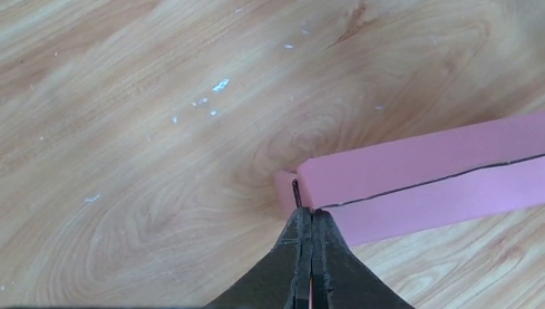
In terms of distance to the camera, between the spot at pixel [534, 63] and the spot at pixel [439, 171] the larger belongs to the spot at pixel [534, 63].
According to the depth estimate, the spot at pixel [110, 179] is 23 centimetres from the camera.
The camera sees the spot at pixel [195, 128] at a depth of 23 centimetres.
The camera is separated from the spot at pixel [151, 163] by 23 centimetres.
